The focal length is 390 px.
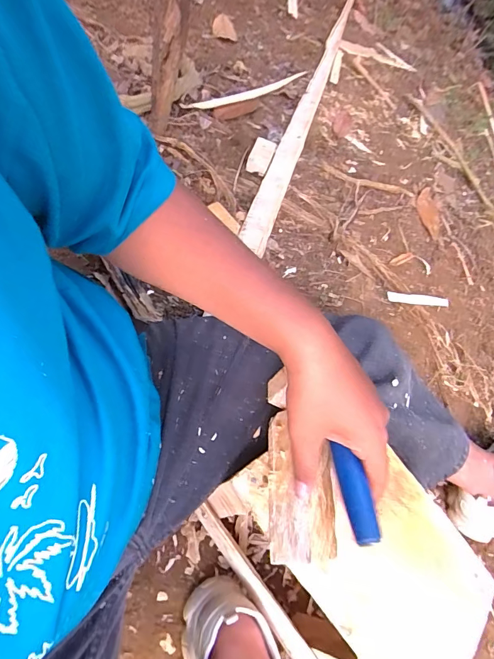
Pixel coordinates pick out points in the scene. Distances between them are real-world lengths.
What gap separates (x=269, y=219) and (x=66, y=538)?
699 millimetres

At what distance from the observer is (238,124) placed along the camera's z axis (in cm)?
93.7

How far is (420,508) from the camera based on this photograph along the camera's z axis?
1.445 ft

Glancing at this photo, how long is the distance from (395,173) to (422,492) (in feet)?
2.900

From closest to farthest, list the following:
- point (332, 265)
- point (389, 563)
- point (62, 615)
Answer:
1. point (62, 615)
2. point (389, 563)
3. point (332, 265)

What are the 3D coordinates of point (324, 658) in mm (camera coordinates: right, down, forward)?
(84, 356, 420)

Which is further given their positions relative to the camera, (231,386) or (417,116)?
(417,116)

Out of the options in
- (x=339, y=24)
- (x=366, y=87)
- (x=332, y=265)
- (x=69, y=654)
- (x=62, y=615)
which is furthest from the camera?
(x=339, y=24)

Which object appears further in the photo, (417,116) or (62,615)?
(417,116)

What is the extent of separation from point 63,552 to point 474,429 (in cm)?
88.9

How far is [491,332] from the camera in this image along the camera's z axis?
3.402ft

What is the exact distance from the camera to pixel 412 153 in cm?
115.2

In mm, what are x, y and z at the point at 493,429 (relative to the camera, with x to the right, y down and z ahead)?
(566, 231, 891)

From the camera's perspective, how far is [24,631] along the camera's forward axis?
20.8cm

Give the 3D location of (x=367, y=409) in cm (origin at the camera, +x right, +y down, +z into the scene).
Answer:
(9.6, 6.4, 30.7)

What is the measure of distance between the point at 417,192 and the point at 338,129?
0.276 m

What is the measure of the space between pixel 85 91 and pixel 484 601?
1.932 feet

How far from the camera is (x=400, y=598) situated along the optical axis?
39.0 cm

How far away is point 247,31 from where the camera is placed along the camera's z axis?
1184 mm

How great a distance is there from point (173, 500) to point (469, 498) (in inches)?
23.75

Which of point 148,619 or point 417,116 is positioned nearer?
point 148,619

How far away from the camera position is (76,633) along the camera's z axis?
30.4 centimetres

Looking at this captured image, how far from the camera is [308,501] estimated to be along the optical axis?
338 millimetres
